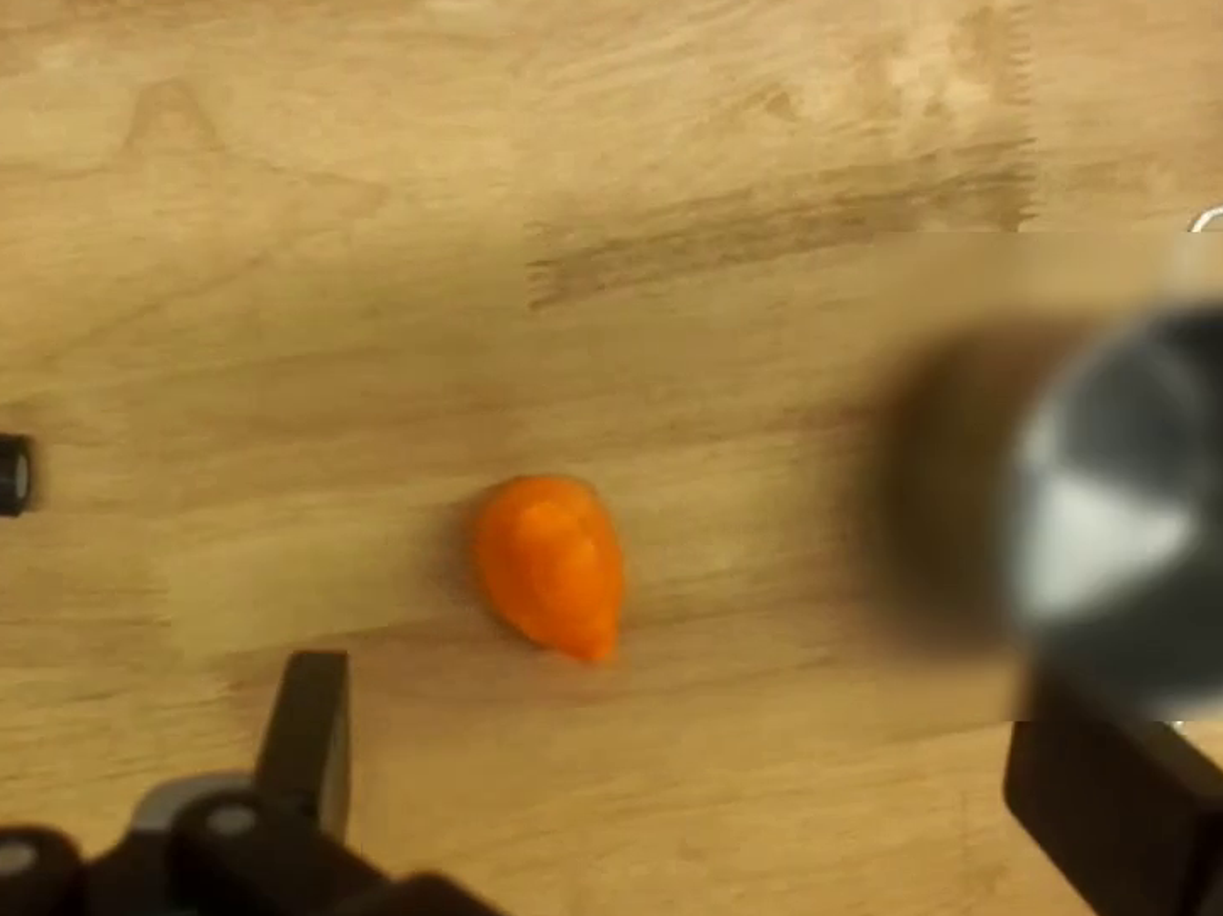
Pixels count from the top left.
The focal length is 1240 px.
Question: Do you know how wide the orange duck is in metres? Roughly is fine. Leave out the unit.
Answer: 0.04

Question: Tell me the distance from the viewpoint to the pot. I need it in metres. Roughly is fine. Leave out the unit.
Answer: 0.33

Question: Judging from the image, how far is the pot near (x=1222, y=493) from the wooden table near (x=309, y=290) in metres? Roughly is fine. Leave out the unit.
Answer: 0.25

Question: Camera-to-orange duck range in metres? Roughly is fine. Leave out the unit.
Answer: 0.30

